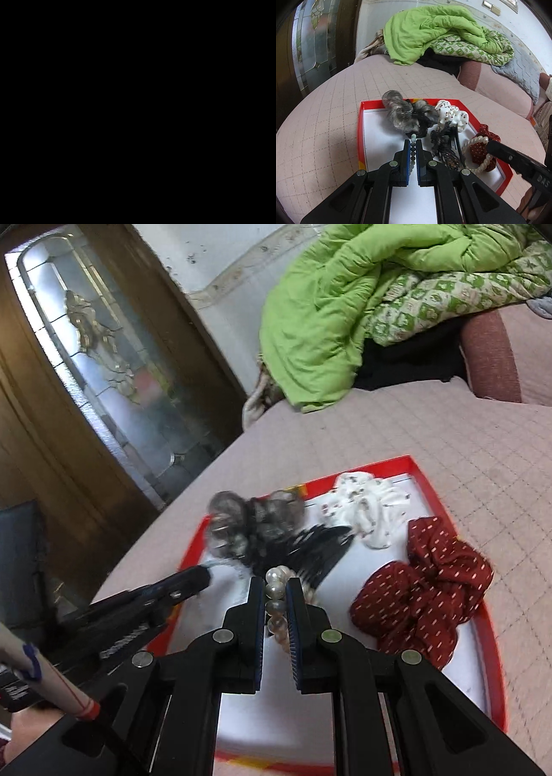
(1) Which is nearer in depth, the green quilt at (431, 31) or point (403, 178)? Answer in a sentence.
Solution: From the camera's viewpoint, the closer of the green quilt at (431, 31) and point (403, 178) is point (403, 178).
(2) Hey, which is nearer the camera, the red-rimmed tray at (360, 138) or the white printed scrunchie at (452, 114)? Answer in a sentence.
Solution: In this photo, of the red-rimmed tray at (360, 138) and the white printed scrunchie at (452, 114), the one closer to the camera is the red-rimmed tray.
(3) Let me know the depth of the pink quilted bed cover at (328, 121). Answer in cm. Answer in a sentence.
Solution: The distance from the camera to the pink quilted bed cover at (328, 121) is 17.2 cm.
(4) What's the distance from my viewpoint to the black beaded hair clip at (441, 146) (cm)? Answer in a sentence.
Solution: The black beaded hair clip at (441, 146) appears at a camera distance of 15.6 cm.
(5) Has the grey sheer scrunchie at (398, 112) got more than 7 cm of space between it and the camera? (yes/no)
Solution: yes
